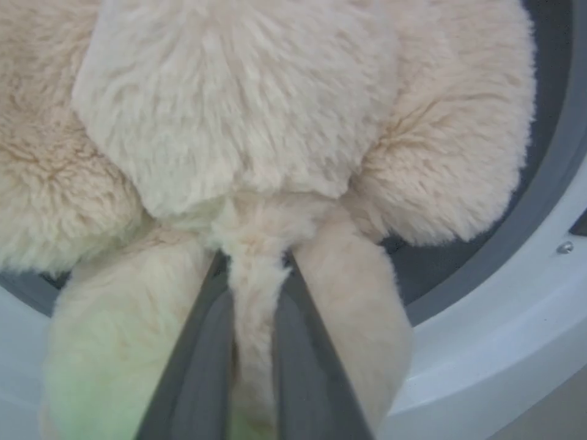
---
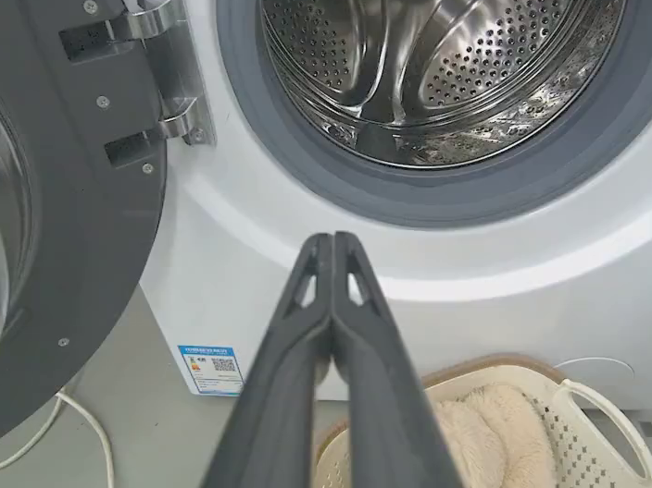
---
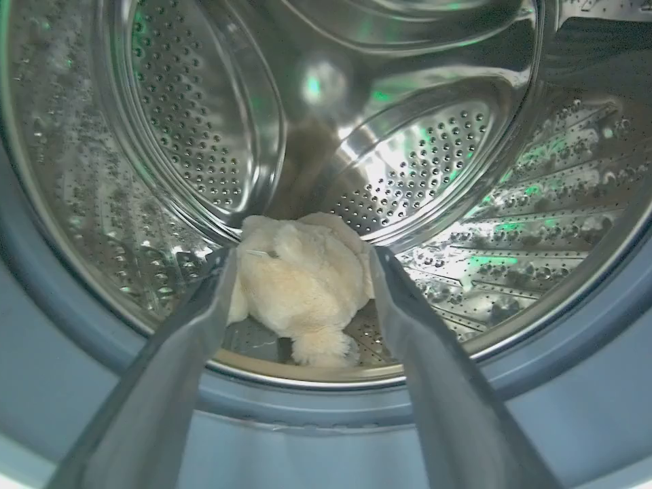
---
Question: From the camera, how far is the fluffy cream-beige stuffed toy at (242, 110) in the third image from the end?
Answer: 7.8 cm.

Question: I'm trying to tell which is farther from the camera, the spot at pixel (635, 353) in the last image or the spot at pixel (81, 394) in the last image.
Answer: The spot at pixel (635, 353) in the last image.

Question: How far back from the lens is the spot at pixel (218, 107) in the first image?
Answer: 7.7 cm.

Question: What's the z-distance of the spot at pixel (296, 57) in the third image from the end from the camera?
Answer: 7.8 cm.

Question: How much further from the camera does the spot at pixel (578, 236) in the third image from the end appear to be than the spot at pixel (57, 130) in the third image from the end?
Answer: 11.5 cm.

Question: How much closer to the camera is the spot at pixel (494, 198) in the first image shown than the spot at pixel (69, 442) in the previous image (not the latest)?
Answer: 53.0 cm.

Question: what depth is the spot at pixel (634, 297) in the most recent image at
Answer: 17.7 cm.

